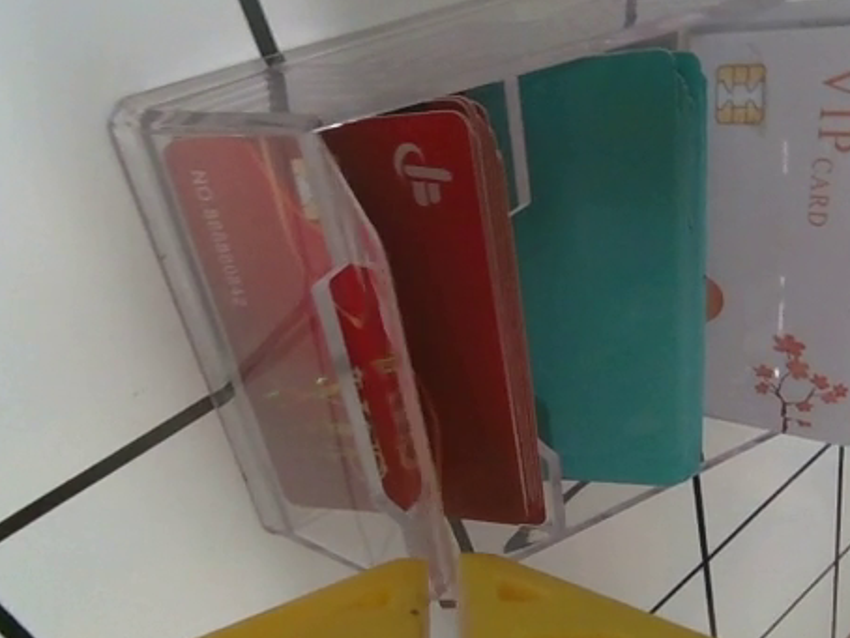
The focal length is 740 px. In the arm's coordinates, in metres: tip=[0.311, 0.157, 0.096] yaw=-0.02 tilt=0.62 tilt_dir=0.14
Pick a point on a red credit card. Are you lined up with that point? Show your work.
Red credit card: pixel (410, 165)
Going straight down, the gripper lands at: (222, 380)
Error right in the image ≈ 0.021 m
Error up in the image ≈ 0.047 m
Image right, in the arm's axes = (cos(yaw), sin(yaw)) = (cos(-0.02), sin(-0.02)) = (1.000, -0.020)
Image up, in the arm's axes = (-sin(yaw), cos(yaw)) = (0.020, 1.000)
Move = error right * image right + error up * image up = 0.021 * (1.000, -0.020) + 0.047 * (0.020, 1.000) = (0.022, 0.047) m
New position = tip + move = (0.311, 0.157) + (0.022, 0.047) = (0.333, 0.204) m
Length of the move = sqrt(0.022^2 + 0.047^2) = 0.052 m
Lined up (within 0.02 m)? 0.052 >= 0.02, so no
